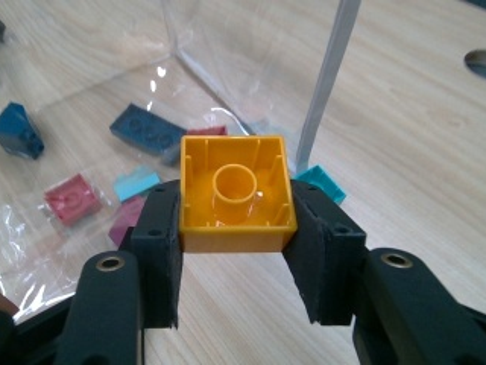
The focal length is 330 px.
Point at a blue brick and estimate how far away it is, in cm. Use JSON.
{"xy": [14, 131], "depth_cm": 26.8}
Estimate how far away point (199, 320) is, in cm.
21.4
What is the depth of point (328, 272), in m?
0.07
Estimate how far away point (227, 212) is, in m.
0.10
